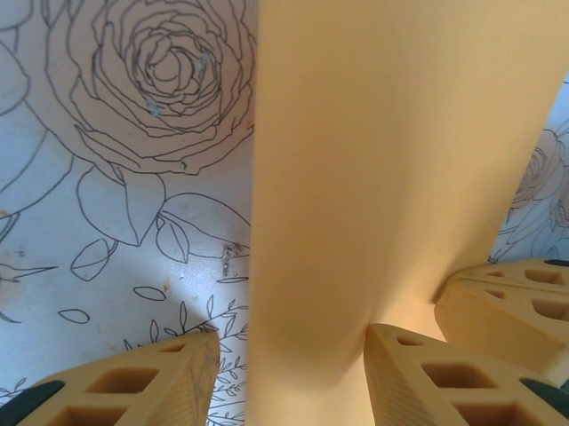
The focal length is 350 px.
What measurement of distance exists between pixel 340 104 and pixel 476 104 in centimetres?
3.9

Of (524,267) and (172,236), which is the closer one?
(172,236)

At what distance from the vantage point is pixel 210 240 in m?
0.078

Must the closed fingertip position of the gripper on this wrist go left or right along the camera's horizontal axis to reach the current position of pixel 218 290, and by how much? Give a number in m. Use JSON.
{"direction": "left", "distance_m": 0.017}

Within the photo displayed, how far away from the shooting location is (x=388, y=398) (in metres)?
0.075

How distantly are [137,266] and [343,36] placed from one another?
0.206 ft

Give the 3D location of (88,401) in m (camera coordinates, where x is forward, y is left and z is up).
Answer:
(0.059, 0.033, -0.032)

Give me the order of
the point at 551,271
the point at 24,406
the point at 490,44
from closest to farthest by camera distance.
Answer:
1. the point at 24,406
2. the point at 490,44
3. the point at 551,271

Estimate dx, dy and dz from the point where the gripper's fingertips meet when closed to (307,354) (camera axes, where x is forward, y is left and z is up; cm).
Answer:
(1.1, -0.6, -0.8)

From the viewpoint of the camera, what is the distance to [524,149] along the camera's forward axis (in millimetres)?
101

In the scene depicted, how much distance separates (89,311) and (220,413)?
2.24 inches

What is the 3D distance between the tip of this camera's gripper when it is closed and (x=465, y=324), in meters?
0.056

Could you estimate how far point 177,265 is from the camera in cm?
7.8

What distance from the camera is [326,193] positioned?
8.1 cm

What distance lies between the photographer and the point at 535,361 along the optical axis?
0.087 meters

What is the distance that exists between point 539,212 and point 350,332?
0.078m

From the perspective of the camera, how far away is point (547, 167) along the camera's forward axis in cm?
10.9

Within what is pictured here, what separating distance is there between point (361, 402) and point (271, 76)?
4.69 inches

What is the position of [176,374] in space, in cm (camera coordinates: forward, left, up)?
(6.8, 2.0, -3.2)

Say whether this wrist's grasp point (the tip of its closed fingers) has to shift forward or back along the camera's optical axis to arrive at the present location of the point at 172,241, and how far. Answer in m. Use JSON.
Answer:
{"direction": "back", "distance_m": 0.019}

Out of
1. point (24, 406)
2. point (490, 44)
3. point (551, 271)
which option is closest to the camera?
point (24, 406)

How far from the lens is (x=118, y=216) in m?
0.068

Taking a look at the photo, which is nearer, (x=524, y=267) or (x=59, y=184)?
(x=59, y=184)

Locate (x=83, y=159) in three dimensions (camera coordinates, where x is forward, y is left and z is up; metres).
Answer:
(0.061, 0.035, 0.009)

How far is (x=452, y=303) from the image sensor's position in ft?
0.366

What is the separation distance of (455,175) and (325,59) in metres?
0.051
